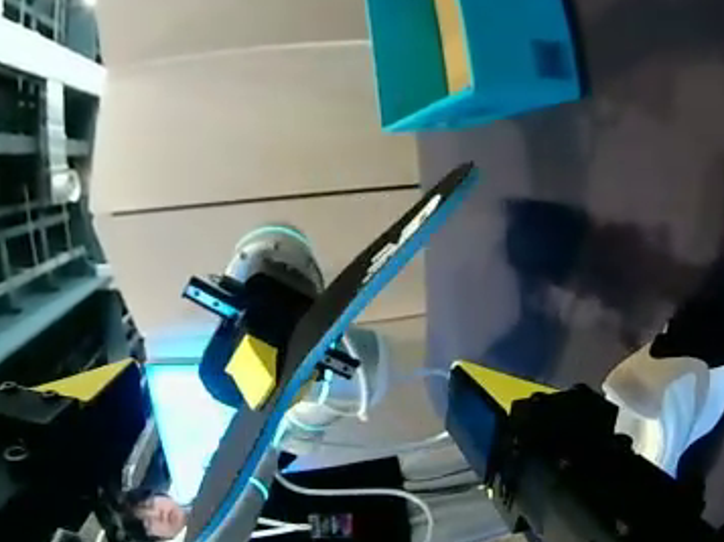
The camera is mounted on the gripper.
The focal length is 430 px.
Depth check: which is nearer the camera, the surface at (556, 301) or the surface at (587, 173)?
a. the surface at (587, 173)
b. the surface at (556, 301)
a. the surface at (587, 173)

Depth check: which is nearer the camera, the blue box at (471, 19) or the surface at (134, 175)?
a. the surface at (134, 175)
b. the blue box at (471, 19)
b. the blue box at (471, 19)

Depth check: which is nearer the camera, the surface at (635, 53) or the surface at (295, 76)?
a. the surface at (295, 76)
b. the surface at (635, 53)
b. the surface at (635, 53)

